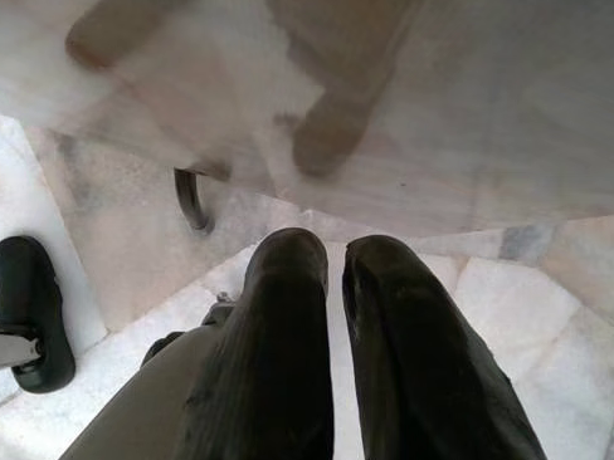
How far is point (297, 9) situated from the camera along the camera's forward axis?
8.7cm

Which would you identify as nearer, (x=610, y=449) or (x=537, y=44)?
(x=537, y=44)

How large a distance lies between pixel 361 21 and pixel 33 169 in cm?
64.1

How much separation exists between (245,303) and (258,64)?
6.5 centimetres

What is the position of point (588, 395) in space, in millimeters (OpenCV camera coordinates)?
(369, 217, 667)

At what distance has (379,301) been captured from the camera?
7.7cm

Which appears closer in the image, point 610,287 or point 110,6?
point 110,6

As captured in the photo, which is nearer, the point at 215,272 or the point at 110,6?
the point at 110,6

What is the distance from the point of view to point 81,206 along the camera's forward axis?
627 millimetres

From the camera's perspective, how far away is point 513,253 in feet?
2.14

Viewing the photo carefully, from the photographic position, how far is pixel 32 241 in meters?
0.63

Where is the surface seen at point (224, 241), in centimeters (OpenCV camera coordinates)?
(-10.3, 1.4, 63.2)

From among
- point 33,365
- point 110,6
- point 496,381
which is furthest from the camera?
point 33,365

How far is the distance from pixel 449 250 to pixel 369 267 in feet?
1.93

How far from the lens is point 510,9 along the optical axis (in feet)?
0.24

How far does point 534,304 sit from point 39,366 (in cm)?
61.8

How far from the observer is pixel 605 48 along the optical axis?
0.08 m

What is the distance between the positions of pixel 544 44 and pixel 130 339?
64.2 cm

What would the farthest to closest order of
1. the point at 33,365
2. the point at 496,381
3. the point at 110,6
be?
the point at 33,365 → the point at 110,6 → the point at 496,381

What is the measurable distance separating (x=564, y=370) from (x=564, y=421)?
6.9 centimetres

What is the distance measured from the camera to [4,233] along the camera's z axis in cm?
63.1

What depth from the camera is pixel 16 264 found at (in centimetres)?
61.1

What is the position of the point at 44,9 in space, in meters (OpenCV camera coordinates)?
(-0.064, -0.054, 0.122)
